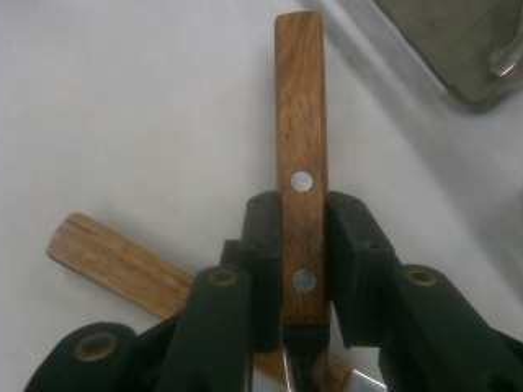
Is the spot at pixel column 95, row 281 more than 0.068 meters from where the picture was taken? yes
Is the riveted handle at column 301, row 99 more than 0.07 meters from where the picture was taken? yes
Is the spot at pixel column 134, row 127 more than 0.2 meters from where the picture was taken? no
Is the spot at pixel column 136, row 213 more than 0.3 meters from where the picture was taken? no
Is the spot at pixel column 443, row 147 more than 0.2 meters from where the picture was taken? no
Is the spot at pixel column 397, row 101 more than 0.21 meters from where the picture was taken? no
